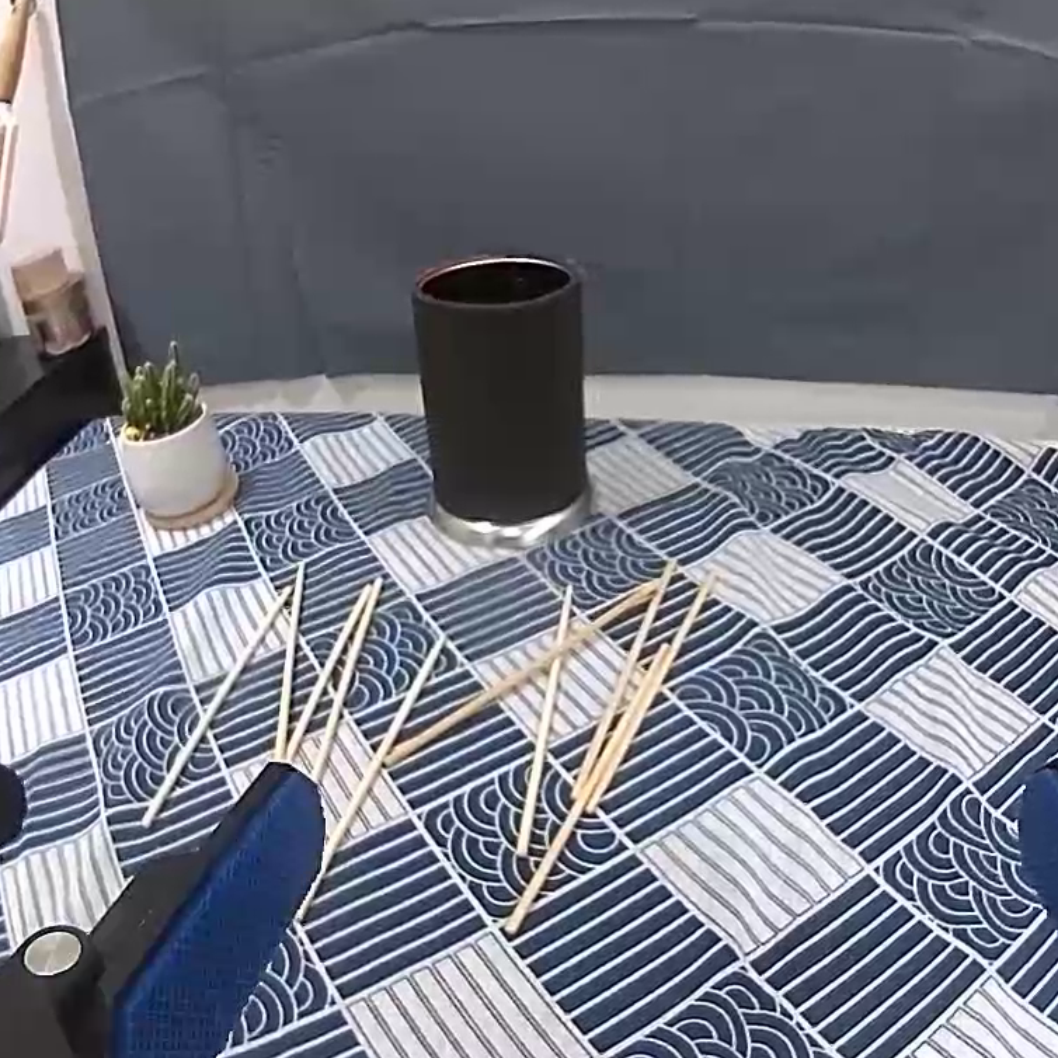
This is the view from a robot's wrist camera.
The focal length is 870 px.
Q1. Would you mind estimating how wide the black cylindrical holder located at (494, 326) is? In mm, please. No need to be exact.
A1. 100 mm

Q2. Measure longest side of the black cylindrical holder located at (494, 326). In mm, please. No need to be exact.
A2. 194 mm

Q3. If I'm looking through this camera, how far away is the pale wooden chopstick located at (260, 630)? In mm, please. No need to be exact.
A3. 479 mm

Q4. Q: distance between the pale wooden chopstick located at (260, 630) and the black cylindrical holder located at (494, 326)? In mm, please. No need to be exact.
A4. 229 mm

